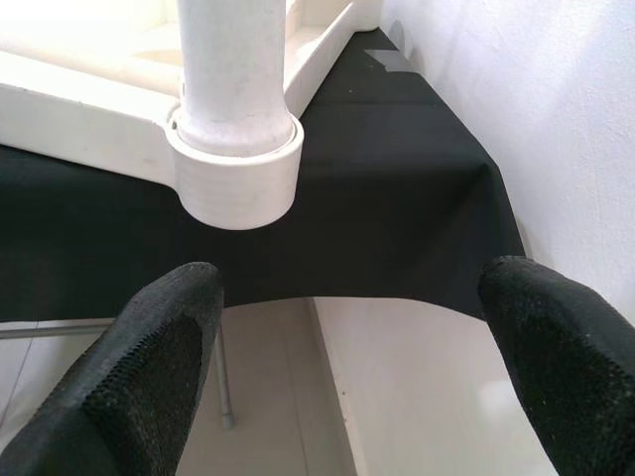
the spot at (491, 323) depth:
0.094 metres
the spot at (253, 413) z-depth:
0.837 metres
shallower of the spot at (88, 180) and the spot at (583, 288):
the spot at (583, 288)
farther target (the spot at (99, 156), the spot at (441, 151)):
the spot at (441, 151)
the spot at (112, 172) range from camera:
0.232 metres
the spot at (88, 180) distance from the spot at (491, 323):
0.228 metres
